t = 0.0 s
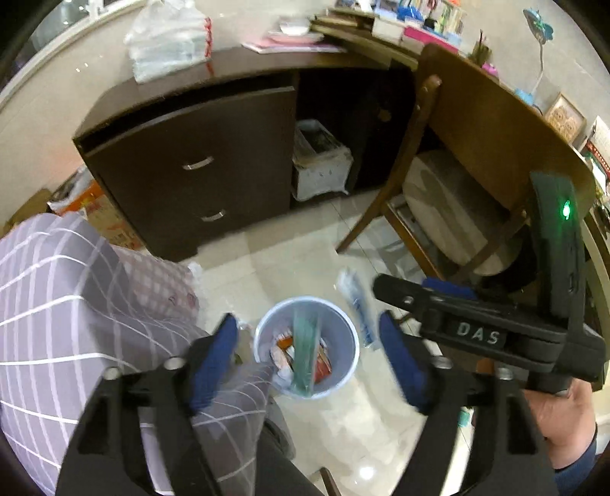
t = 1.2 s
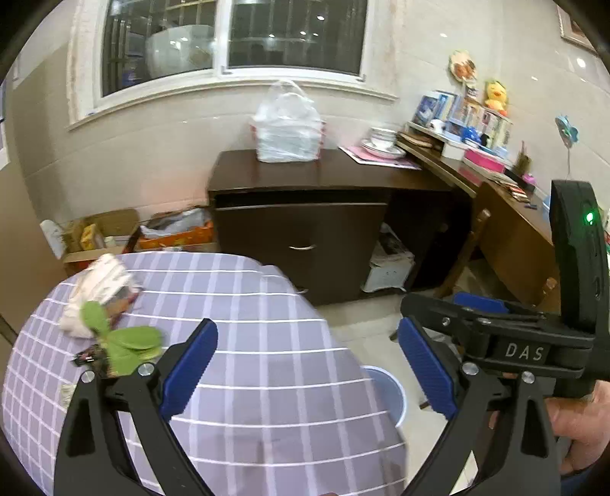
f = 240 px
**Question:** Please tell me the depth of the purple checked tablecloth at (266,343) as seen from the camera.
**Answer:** about 23.0 cm

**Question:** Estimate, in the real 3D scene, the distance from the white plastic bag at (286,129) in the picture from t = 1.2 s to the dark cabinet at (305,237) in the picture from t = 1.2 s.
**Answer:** about 38.1 cm

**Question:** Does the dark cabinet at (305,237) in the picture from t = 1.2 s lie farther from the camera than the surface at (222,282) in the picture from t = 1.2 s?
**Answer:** yes

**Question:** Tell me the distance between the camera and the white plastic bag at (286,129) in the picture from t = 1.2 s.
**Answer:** about 72.3 cm

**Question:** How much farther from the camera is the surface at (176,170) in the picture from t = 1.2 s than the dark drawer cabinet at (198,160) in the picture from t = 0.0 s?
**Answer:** 37.1 cm

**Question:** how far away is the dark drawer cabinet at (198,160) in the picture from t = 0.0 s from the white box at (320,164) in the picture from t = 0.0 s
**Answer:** about 45.7 cm

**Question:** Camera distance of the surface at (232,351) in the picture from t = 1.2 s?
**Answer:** about 21.9 cm

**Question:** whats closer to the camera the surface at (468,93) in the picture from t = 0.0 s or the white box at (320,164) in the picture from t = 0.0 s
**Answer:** the surface at (468,93) in the picture from t = 0.0 s

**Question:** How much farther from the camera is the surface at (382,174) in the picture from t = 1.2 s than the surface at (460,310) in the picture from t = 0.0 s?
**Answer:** 71.4 cm

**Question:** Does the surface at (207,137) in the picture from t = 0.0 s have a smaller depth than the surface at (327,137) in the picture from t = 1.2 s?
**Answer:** yes

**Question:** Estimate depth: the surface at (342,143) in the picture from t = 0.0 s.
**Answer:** about 91.9 cm

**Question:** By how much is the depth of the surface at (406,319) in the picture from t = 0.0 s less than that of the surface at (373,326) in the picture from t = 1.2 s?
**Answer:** 36.7 cm

